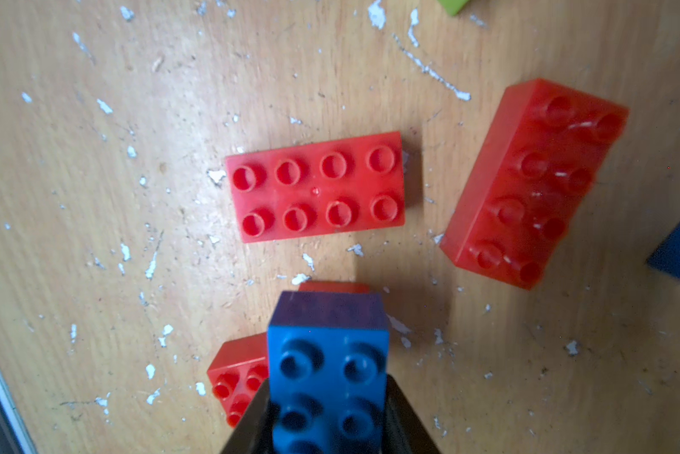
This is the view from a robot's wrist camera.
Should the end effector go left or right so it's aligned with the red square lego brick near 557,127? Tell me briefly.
Right, as far as I can tell.

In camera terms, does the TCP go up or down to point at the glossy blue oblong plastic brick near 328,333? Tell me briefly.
Up, in the camera frame.

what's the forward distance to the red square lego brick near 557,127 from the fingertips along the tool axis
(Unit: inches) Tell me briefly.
1.2 inches or so.

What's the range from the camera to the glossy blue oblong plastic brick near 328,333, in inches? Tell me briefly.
Around 2.9 inches.

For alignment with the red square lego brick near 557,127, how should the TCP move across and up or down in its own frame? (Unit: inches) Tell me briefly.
Move 2.9 inches right and 2.9 inches up.

